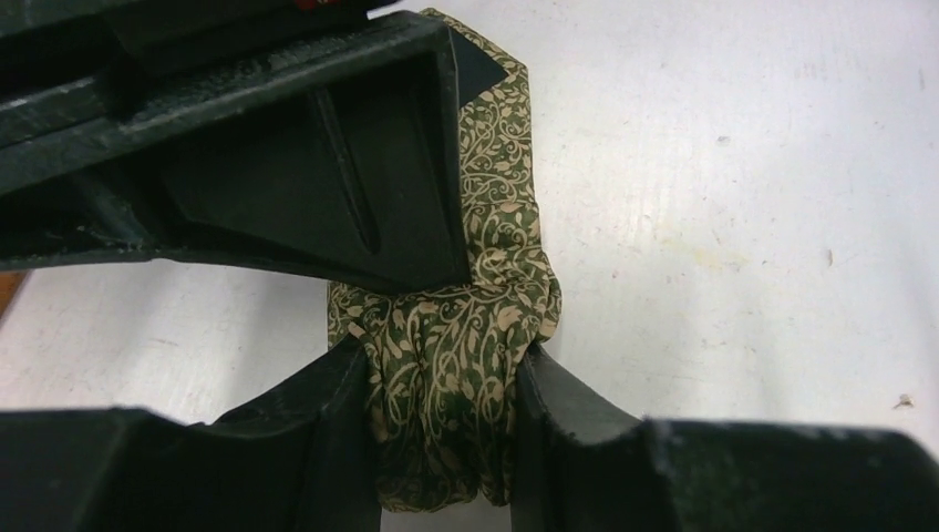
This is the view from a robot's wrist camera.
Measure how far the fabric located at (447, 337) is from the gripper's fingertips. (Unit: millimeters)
33 millimeters
